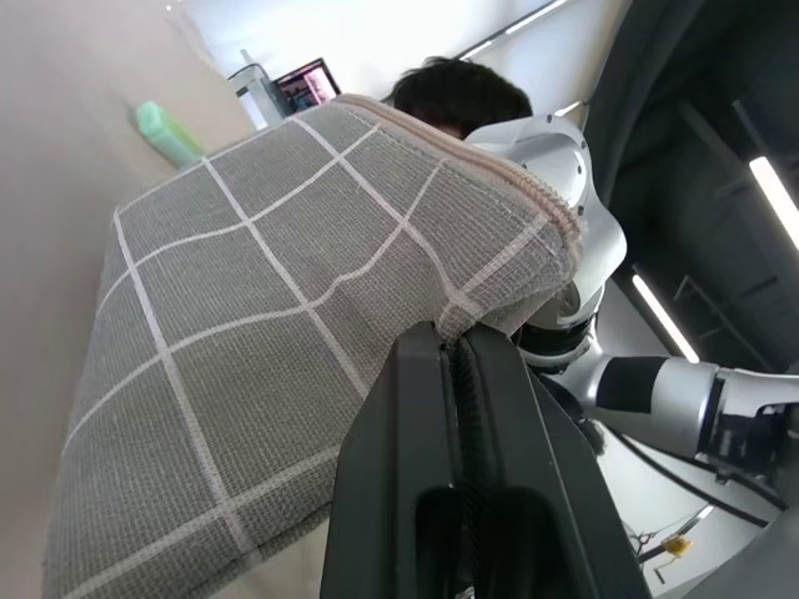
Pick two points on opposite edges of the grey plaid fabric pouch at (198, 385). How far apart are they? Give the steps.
Real size ≈ 12.2 cm
Edge pixels: (50, 530), (452, 138)
Size in the image = √((452 - 50)² + (530 - 138)²) = 561 px
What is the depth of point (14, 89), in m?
0.190
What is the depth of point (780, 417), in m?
0.296
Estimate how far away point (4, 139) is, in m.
0.167
